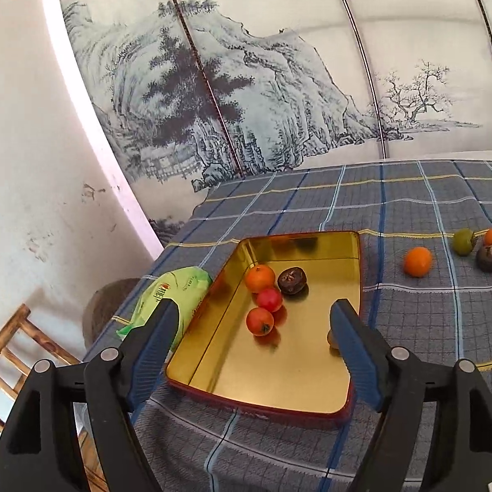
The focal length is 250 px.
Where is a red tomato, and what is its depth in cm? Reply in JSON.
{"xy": [259, 319], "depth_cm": 27.0}
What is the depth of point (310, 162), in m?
0.804
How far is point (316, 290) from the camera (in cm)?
32.1
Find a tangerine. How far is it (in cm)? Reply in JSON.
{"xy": [417, 263], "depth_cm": 25.9}
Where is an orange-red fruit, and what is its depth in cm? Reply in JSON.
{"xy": [259, 276], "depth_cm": 32.7}
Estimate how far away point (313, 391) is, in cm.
20.7
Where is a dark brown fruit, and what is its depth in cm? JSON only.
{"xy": [291, 280], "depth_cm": 31.8}
